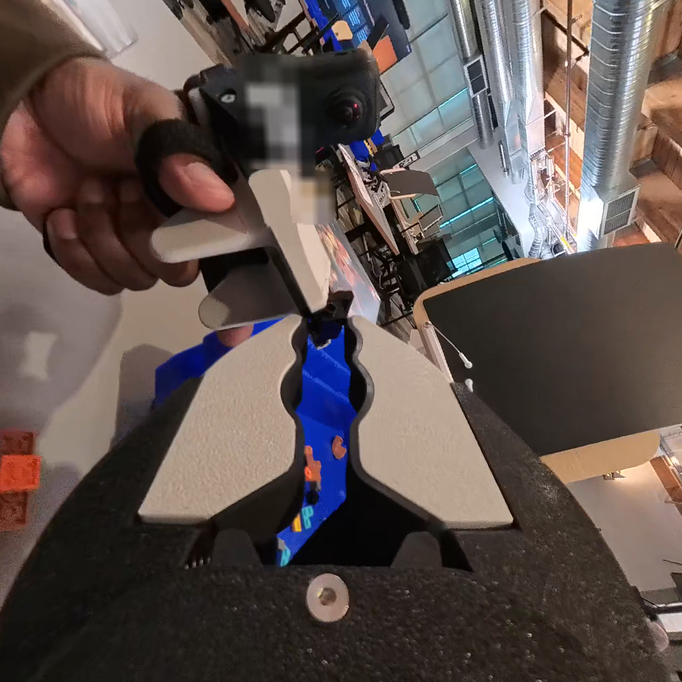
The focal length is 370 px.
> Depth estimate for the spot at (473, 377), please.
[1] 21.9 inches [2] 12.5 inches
1
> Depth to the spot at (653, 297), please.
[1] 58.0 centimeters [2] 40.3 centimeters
1
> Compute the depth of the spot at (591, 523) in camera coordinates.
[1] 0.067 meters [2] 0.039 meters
1
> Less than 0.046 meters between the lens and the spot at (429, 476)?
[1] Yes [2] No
2
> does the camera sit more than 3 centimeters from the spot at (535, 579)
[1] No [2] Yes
2
